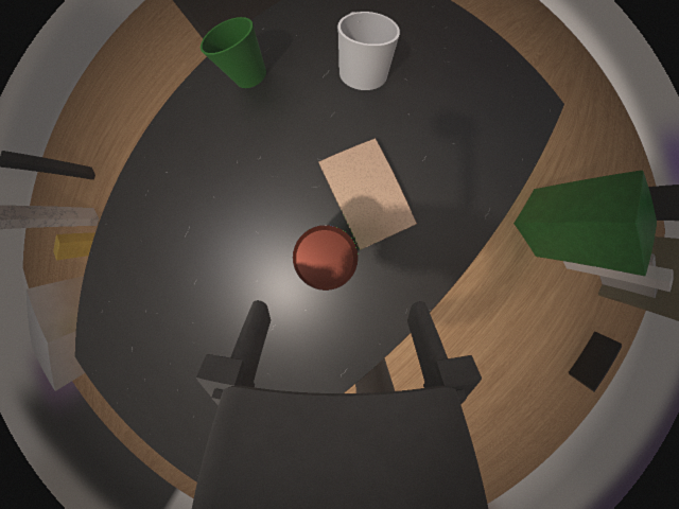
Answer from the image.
Query: The gripper must shift which way to line up with the box @ (x=367, y=193), left or right?
Result: right
Query: What advance is still needed to bring the fingertips level with pixel (x=425, y=259)? In mm, please.
Result: 165
Query: Which sits nearest the claw tips: the can @ (x=325, y=258) or the cup @ (x=238, y=56)?
Result: can
Query: Specify the displacement of the fingertips to the mug @ (x=366, y=58), resolved along the gripper's left-right, up-down and forward-back axes. In mm, please.
Result: right 34, up 207, forward 202
Query: Whether pixel (x=212, y=223) is to the gripper's right.
Result: no
Query: What direction, left or right, puts the gripper in line with pixel (x=425, y=259)?
Result: right
